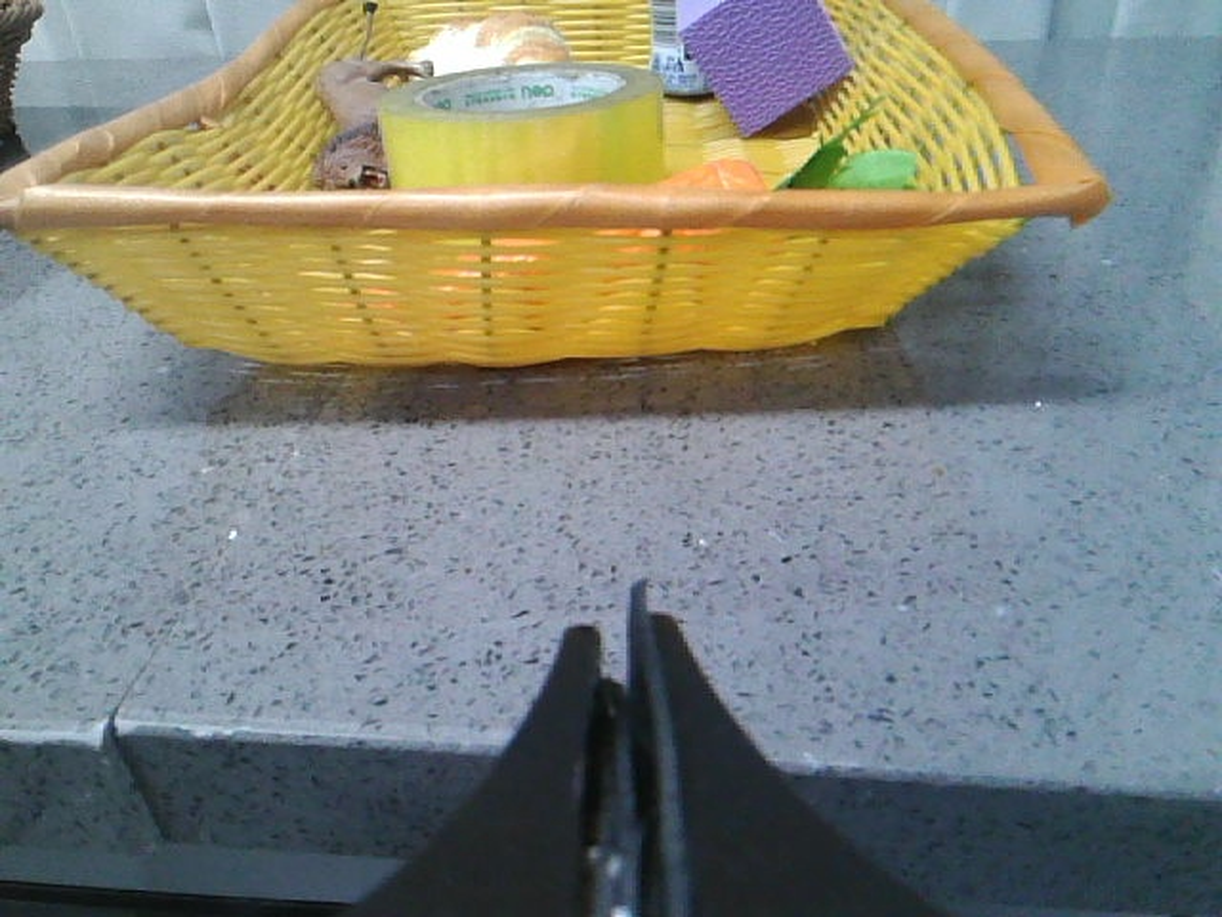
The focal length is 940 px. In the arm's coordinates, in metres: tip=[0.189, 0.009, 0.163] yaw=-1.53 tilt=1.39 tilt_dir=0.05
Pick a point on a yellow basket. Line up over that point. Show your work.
Yellow basket: at (573, 287)
Going straight down, the gripper lands: below the picture
Error right in the picture ~ -0.013 m
Error up in the picture ~ 0.165 m
Picture right, in the arm's axes = (cos(yaw), sin(yaw)) = (cos(-1.53), sin(-1.53)) = (0.041, -0.999)
Picture up, in the arm's axes = (-sin(yaw), cos(yaw)) = (0.999, 0.041)
Move = error right * picture right + error up * picture up = -0.013 * (0.041, -0.999) + 0.165 * (0.999, 0.041) = (0.164, 0.020) m
New position = tip + move = (0.189, 0.009) + (0.164, 0.020) = (0.353, 0.029) m
Distance to move = sqrt(0.164**2 + 0.020**2) = 0.165 m
Lined up already (within 0.02 m)? 0.165 >= 0.02, so no
